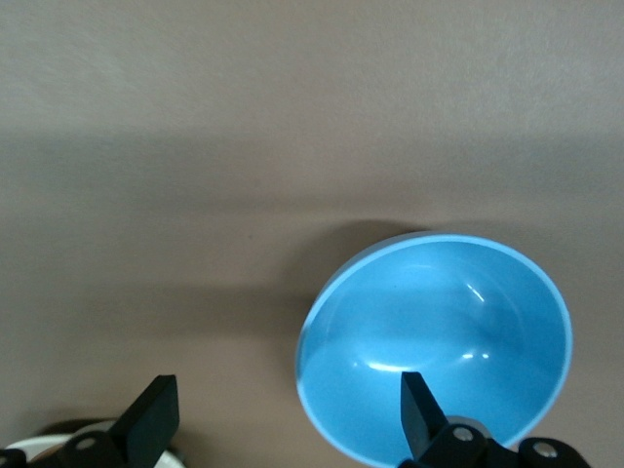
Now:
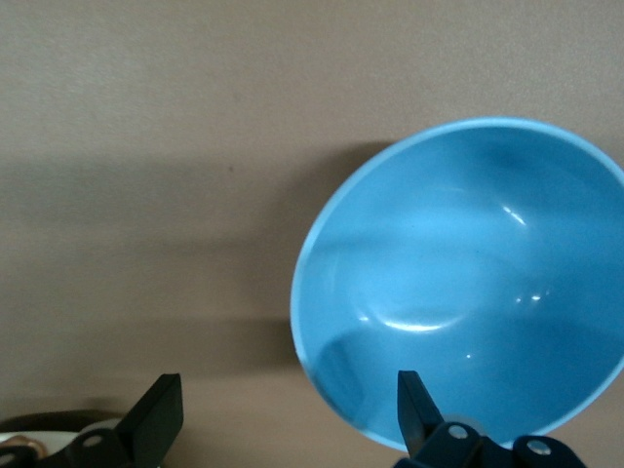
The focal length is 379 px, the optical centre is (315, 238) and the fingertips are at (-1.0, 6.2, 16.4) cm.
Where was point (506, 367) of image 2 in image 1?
[465, 397]
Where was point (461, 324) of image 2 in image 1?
[430, 367]
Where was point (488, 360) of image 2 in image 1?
[449, 396]
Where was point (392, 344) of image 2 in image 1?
[374, 383]
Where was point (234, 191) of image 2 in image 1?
[252, 254]
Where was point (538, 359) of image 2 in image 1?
[488, 396]
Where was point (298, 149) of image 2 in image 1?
[309, 223]
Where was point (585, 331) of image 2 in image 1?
[524, 376]
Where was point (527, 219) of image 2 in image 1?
[483, 293]
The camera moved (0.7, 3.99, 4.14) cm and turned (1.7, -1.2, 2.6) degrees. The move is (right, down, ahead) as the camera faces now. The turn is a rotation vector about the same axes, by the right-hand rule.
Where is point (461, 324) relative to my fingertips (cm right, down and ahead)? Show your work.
In image 1: (430, 367)
Lens distortion: small
Corrected for the turn = (430, 367) rotated by (-1.7, 1.2, -2.6) degrees = (446, 375)
Parallax in y = 375 - 324 = 51 px
Pixels from centre = 375 - 238 = 137 px
Depth = (focal length * move down - pixels from centre * move ahead) / parallax = (379 * 3.99 - 137 * 4.14) / 51 = (1512.21 - 567.18) / 51 = 945.03 / 51 = 18.5 cm
Right of the camera = (x - centre x) * depth / focal length = (461 - 315) * 18.5 / 379 = 7.1 cm
Down from the camera = (y - centre y) * depth / focal length = (324 - 238) * 18.5 / 379 = 4.2 cm
From the fingertips = (right, down, depth) - fingertips = (7.1, 4.2, 18.5) - (-1.0, 6.2, 16.4) = (8.1, -2.0, 2.1) cm
Between the fingers? no
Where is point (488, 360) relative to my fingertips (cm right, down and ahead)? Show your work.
In image 1: (449, 396)
Lens distortion: small
Corrected for the turn = (449, 396) rotated by (-1.7, 1.2, -2.6) degrees = (467, 404)
Parallax in y = 404 - 360 = 44 px
Pixels from centre = 404 - 238 = 166 px
Depth = (focal length * move down - pixels from centre * move ahead) / parallax = (379 * 3.99 - 166 * 4.14) / 44 = (1512.21 - 687.24) / 44 = 824.97 / 44 = 18.7 cm
Right of the camera ~ 8.7 cm
Down from the camera ~ 6.1 cm
From the fingertips = (right, down, depth) - fingertips = (8.7, 6.1, 18.7) - (-1.0, 6.2, 16.4) = (9.7, -0.1, 2.3) cm
Between the fingers? no
